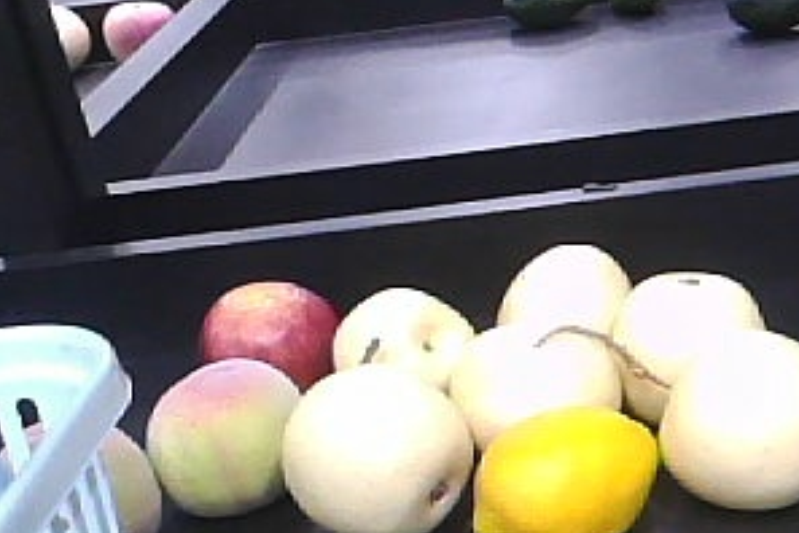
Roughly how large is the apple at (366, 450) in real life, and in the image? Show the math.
True span: about 8.4 cm
Edge pixels: (296, 411), (456, 500)
Span in pixels = sqrt((456 - 296)^2 + (500 - 411)^2) = 183 px
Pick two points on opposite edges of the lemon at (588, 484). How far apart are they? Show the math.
True span: about 7.9 cm
Edge pixels: (474, 484), (652, 484)
Span in pixels = 652 - 474 = 178 px
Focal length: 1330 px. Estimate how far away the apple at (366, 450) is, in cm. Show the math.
Depth = focal length * true span / span in pixels = 1330 * 8.4 / 183 = 61.0 cm
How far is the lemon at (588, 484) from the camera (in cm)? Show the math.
Depth = focal length * true span / span in pixels = 1330 * 7.9 / 178 = 59.0 cm
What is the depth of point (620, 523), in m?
0.592
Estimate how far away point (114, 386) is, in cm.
47.6
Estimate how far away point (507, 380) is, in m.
0.636
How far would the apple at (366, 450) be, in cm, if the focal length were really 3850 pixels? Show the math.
Depth = focal length * true span / span in pixels = 3850 * 8.4 / 183 = 176.7 cm
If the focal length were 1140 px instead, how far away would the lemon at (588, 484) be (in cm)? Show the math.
Depth = focal length * true span / span in pixels = 1140 * 7.9 / 178 = 50.6 cm
